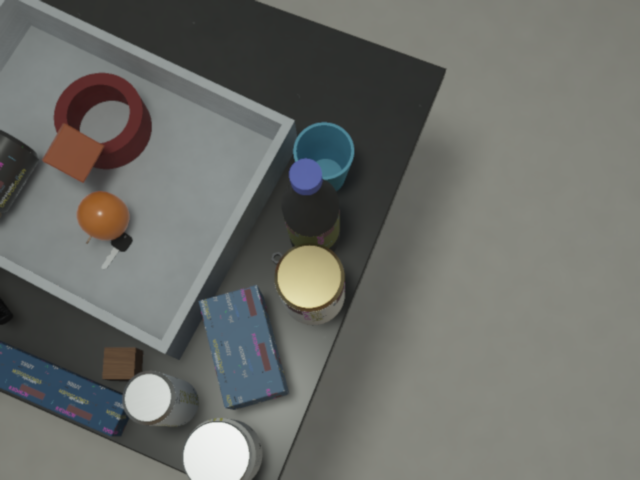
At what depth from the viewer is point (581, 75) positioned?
1.643 m

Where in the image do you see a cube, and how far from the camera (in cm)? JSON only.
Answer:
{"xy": [73, 153], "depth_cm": 86.1}

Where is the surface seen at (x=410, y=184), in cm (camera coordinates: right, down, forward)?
(18.7, -11.5, 159.6)

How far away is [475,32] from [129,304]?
3.543 feet

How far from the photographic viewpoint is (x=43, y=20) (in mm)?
967

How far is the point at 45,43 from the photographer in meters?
1.006

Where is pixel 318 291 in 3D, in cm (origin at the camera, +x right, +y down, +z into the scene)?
(-0.2, 5.4, 80.6)

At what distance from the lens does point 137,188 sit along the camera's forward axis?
0.953 m

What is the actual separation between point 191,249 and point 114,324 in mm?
140

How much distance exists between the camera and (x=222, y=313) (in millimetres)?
840

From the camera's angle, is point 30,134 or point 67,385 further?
point 30,134

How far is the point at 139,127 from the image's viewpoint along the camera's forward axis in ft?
3.030

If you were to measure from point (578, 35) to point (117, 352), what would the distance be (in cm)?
125.2

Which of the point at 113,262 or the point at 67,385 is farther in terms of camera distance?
the point at 113,262

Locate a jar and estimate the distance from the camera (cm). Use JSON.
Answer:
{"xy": [222, 451], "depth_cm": 78.4}

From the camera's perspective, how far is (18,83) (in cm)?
99.3

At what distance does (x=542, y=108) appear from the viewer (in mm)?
1628

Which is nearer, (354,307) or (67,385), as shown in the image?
(67,385)

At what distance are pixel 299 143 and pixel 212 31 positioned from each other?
236 mm
